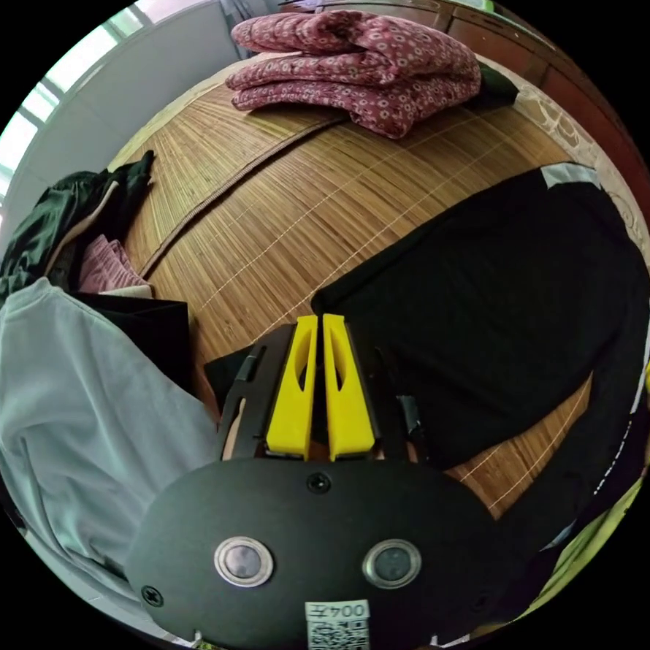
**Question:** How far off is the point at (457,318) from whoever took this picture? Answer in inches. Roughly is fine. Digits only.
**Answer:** 6

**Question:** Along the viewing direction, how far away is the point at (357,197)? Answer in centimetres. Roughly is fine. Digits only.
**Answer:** 20

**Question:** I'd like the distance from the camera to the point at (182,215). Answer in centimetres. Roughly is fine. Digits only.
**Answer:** 23

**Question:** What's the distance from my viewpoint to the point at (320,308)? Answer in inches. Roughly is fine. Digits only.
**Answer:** 7

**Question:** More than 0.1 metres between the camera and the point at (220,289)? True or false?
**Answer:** True.

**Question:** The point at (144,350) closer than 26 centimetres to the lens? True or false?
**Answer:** True.

